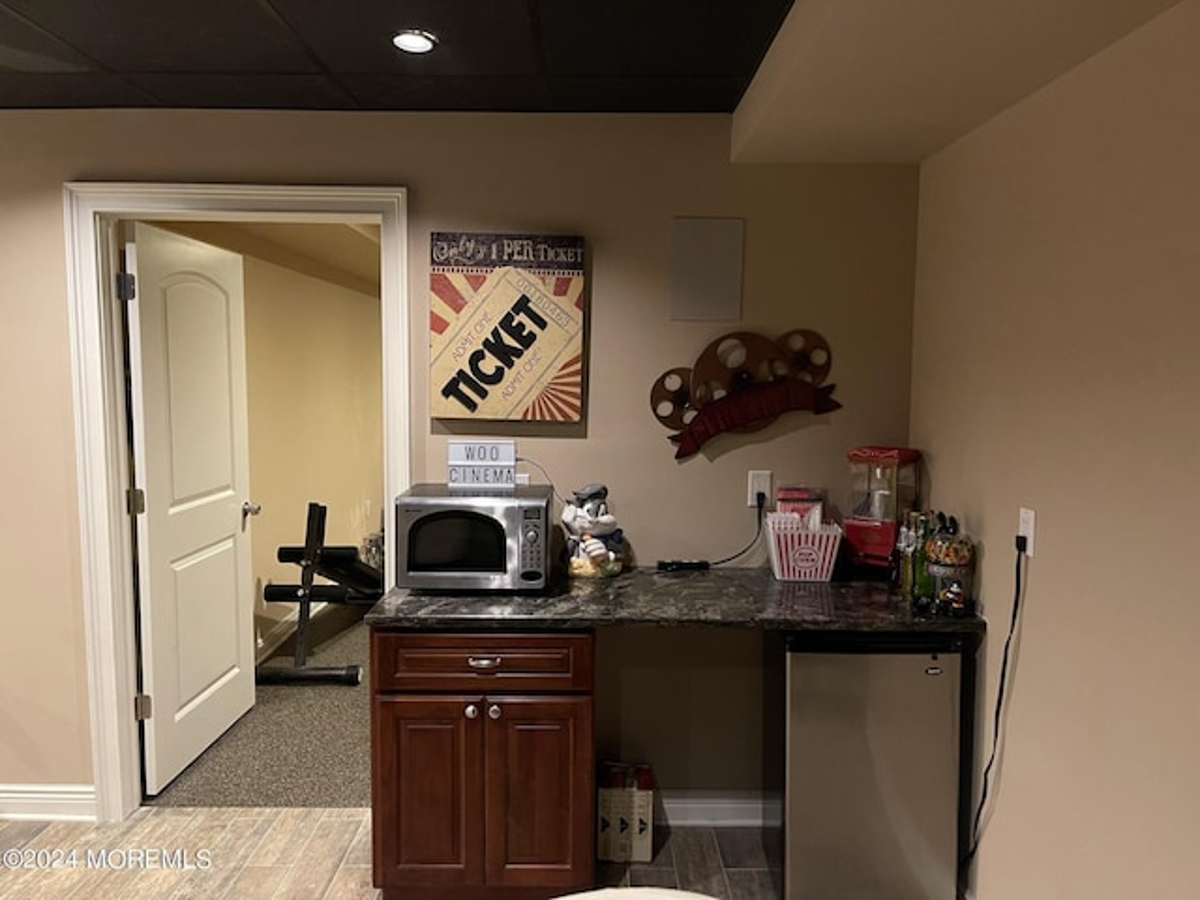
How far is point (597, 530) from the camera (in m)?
2.578
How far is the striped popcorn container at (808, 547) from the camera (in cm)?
256.1
